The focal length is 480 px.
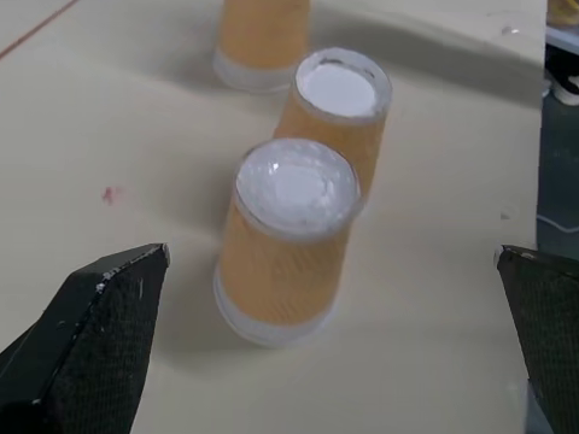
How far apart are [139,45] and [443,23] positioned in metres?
0.279

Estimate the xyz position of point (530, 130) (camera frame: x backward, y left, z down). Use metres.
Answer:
(-0.376, -0.190, -0.068)

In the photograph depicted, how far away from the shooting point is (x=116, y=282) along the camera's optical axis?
0.077 meters

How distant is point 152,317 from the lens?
0.308ft

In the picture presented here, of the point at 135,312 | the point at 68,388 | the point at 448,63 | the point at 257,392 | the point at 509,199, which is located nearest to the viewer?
the point at 68,388

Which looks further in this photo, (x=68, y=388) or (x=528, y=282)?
(x=528, y=282)

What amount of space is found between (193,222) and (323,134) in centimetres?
9.4

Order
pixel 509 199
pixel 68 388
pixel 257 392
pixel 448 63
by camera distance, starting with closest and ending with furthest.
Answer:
1. pixel 68 388
2. pixel 257 392
3. pixel 509 199
4. pixel 448 63

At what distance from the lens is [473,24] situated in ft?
1.514

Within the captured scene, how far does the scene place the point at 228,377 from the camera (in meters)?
0.229

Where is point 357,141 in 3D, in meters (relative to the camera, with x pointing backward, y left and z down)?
(-0.237, -0.033, -0.037)

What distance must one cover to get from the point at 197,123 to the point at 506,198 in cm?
21.7

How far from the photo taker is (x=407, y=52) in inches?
16.26

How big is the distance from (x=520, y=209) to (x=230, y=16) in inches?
9.22

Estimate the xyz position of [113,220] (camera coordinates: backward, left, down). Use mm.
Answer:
(-268, 99, 2)

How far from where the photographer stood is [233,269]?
21.5 centimetres

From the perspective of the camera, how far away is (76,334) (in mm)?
64

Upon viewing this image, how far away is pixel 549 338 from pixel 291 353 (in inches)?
6.70

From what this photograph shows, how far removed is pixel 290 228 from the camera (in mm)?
184

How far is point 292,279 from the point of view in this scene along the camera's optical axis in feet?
0.653

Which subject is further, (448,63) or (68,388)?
(448,63)

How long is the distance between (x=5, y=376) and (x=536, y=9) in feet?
1.902

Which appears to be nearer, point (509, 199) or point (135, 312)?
point (135, 312)
